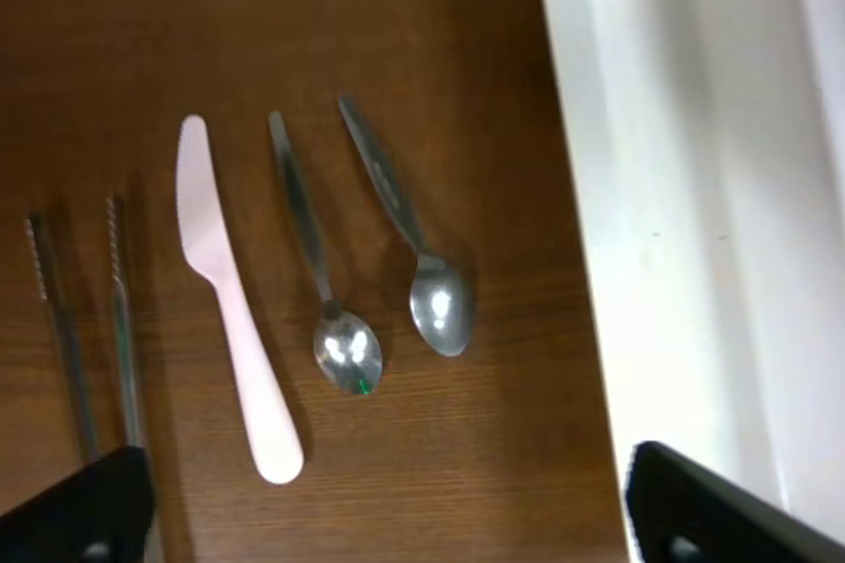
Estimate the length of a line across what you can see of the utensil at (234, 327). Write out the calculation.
True size ≈ 16.6 cm
Opposite edges: (179, 138), (281, 483)
Size in the image = √((281 - 179)² + (483 - 138)²) = 360 px
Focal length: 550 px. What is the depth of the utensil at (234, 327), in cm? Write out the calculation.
Depth = focal length · true size / size in the image = 550 · 16.6 / 360 = 25.4 cm
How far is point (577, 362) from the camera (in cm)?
23.9
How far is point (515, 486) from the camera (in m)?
0.237
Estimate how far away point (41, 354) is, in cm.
25.7
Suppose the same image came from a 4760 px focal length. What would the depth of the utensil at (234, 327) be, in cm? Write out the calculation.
Depth = focal length · true size / size in the image = 4760 · 16.6 / 360 = 219.5 cm
